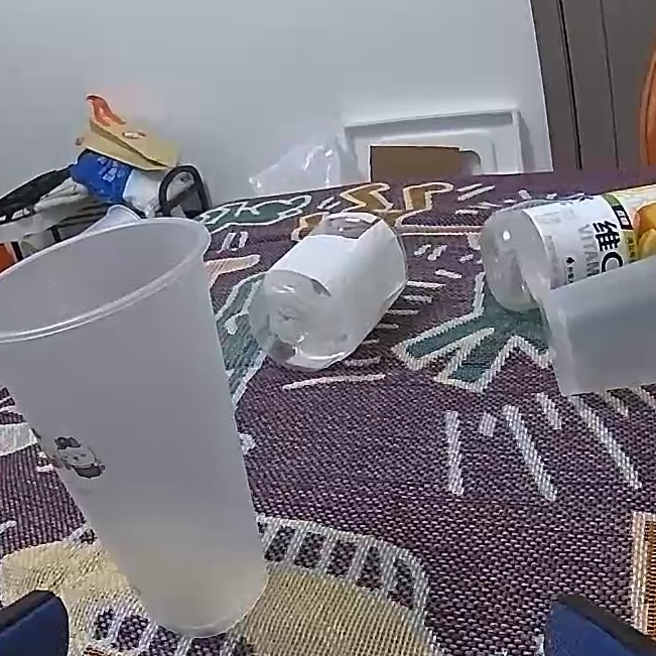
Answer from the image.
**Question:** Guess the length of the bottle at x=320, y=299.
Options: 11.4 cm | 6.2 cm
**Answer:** 11.4 cm

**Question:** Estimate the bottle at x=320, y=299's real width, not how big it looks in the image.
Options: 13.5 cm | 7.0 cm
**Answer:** 7.0 cm

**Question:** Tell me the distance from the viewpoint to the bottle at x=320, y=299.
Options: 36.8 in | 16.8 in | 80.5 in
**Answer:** 16.8 in

